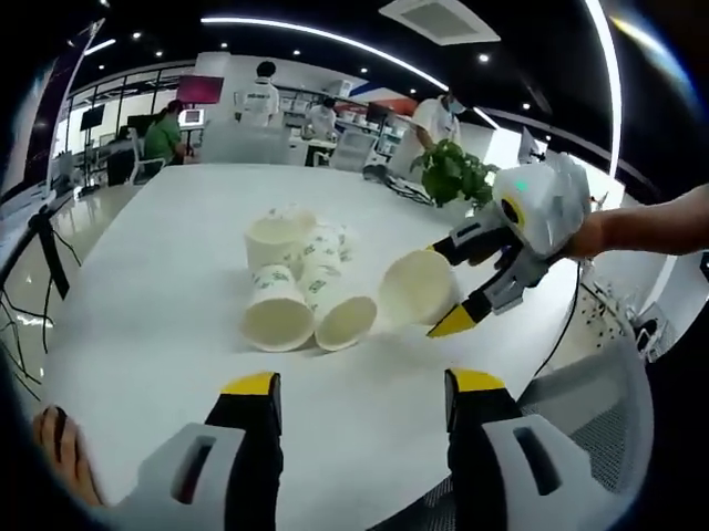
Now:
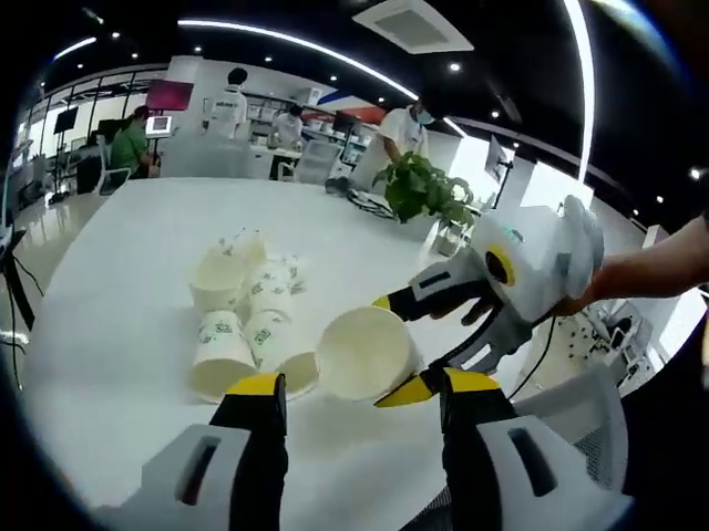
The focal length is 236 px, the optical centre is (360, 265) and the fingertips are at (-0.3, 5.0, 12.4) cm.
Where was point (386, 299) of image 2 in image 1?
[431, 247]
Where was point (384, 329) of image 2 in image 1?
[434, 268]
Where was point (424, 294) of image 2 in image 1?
[461, 241]
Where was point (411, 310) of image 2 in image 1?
[452, 256]
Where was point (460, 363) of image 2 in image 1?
[492, 293]
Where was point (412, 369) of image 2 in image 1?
[455, 300]
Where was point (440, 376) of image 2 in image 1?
[479, 304]
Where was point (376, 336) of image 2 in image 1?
[427, 274]
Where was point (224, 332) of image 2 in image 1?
[281, 280]
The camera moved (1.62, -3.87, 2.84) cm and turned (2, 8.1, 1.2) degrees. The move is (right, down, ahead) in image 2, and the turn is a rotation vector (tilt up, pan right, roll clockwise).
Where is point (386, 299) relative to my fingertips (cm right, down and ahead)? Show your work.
Same point in image 1: (431, 247)
Lens distortion: small
Without the rotation = (431, 247) rotated by (-2, -8.1, -1.2) degrees = (395, 255)
Parallax in y = 255 − 299 = -44 px
Pixels from centre = 255 − 265 = -10 px
Depth = (focal length × move down − pixels from centre × move ahead) / parallax = (236 × (-3.87) − (-10) × 2.84) / (-44) = (-913.32 − (-28.4)) / (-44) = -884.92 / (-44) = 20.1 cm
Right of the camera = (x − centre x) × depth / focal length = (386 − 360) × 20.1 / 236 = 2.2 cm
Down from the camera = (y − centre y) × depth / focal length = (299 − 265) × 20.1 / 236 = 2.9 cm
Offset = (right, down, depth) − fingertips = (2.2, 2.9, 20.1) − (-0.3, 5.0, 12.4) = (2.5, -2.1, 7.7) cm
Between the fingers? no
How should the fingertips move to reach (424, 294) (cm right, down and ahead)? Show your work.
Same point in image 1: (461, 241)
Lens distortion: too large to triangulate
Estimated depth ≈ 19.3 cm
Right of the camera ≈ 5.5 cm
Down from the camera ≈ 2.5 cm
Offset = (right, down, depth) − fingertips = (5.5, 2.5, 19.3) − (-0.3, 5.0, 12.4) = (5.8, -2.5, 6.9) cm
Between the fingers? no
